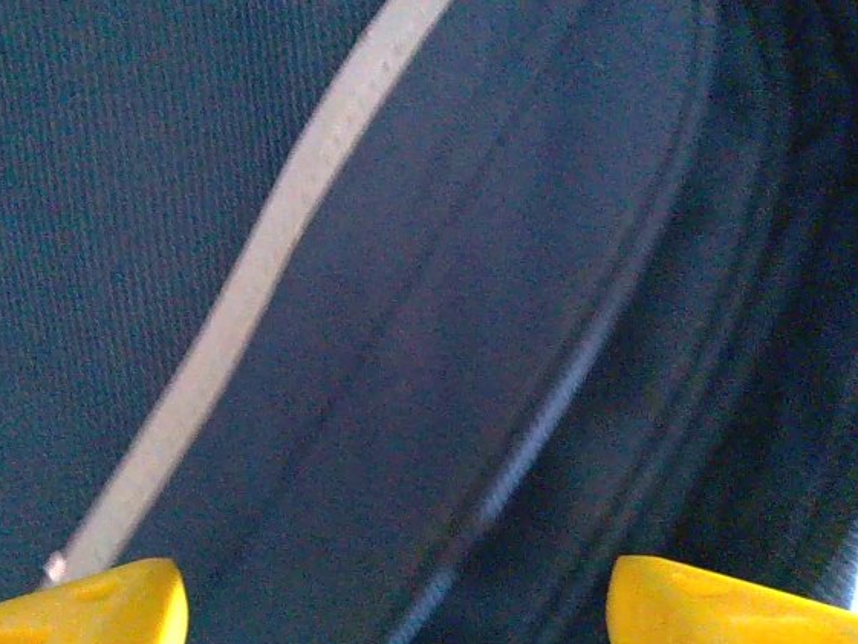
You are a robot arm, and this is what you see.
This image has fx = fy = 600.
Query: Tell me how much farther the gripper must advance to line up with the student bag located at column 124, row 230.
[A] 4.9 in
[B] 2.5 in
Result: B
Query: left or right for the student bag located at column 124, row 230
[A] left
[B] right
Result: A
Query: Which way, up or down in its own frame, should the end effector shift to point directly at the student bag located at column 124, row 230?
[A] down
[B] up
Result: B
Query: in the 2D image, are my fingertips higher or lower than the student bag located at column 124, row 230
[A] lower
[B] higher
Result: A
